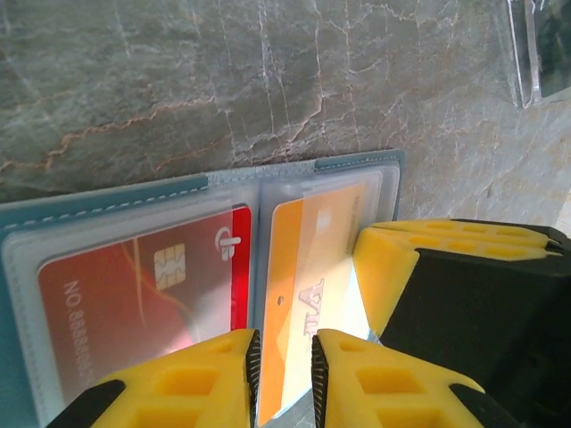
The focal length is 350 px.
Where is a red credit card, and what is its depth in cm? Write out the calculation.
Position in the image: (128, 302)
Opposite edges: (50, 334), (249, 277)
Size in the image = √((249 − 50)² + (334 − 277)²) = 207 px
Physical size ≈ 5.3 cm
Distance from the camera = focal length × physical size ÷ size in the image = 350 × 5.3 ÷ 207 = 9.0 cm
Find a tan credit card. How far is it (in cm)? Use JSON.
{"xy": [314, 227], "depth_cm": 11.9}
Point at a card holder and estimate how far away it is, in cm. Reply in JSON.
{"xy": [78, 249], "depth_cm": 7.2}
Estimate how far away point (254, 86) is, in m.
0.10
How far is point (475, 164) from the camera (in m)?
0.23
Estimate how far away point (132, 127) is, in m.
0.08
